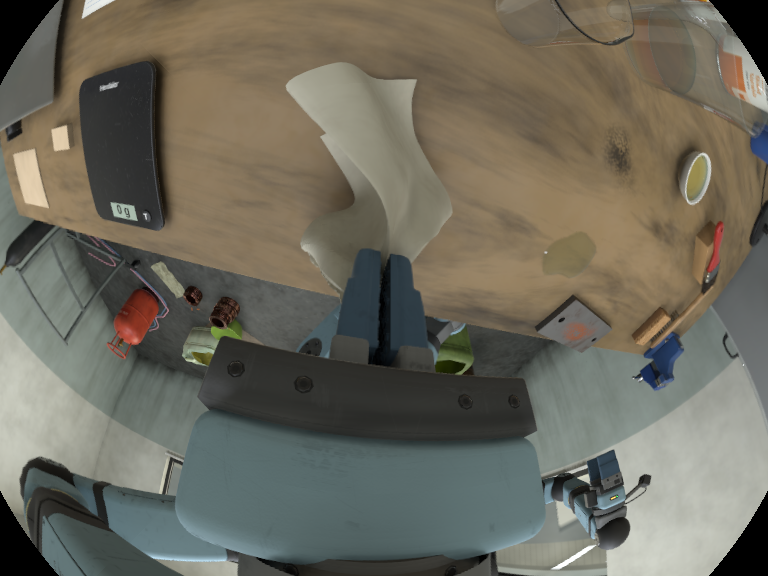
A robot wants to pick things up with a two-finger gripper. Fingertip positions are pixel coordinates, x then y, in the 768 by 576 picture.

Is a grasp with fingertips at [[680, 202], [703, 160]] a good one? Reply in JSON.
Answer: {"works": true}

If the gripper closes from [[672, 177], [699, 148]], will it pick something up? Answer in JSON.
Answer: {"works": true}

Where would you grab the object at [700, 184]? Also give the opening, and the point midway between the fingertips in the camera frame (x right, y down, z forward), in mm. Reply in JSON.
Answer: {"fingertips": [[672, 175], [700, 149]], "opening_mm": 90, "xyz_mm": [432, -179, 153]}

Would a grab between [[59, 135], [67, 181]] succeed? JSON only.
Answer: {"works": false, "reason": "finger_hits_object"}

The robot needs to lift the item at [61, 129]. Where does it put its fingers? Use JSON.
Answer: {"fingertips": [[62, 118], [66, 153]]}

